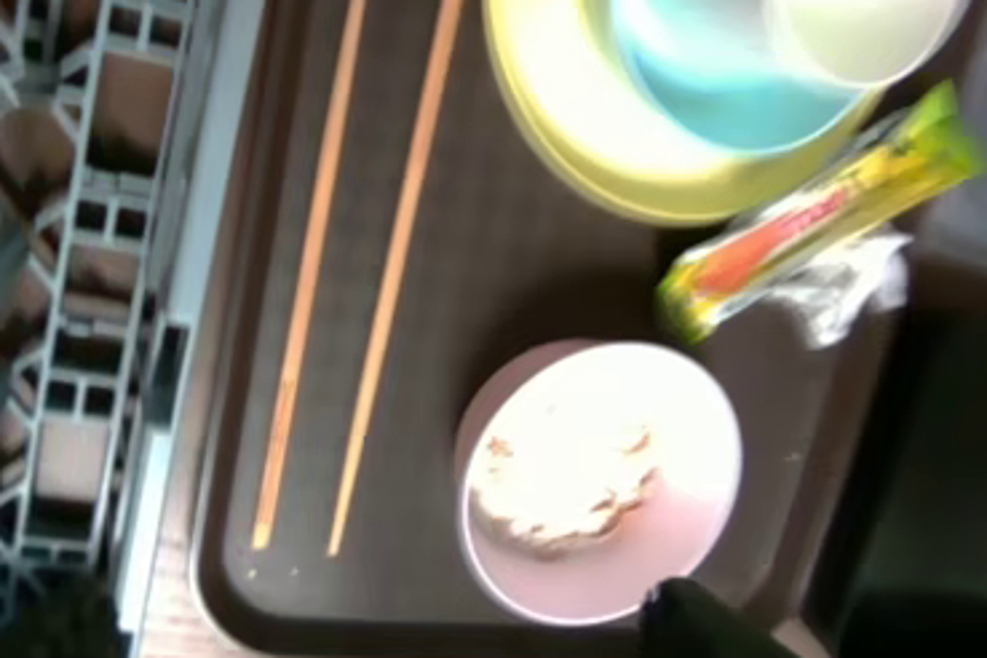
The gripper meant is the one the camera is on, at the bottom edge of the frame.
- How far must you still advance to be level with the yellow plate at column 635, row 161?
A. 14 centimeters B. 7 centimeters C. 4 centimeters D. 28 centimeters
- D. 28 centimeters
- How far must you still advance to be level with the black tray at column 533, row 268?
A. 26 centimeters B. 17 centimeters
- A. 26 centimeters
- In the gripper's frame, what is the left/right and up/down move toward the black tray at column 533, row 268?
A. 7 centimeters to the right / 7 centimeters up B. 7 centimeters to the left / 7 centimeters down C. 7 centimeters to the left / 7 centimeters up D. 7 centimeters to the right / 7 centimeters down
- D. 7 centimeters to the right / 7 centimeters down
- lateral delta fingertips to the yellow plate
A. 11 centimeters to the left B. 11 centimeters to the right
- B. 11 centimeters to the right
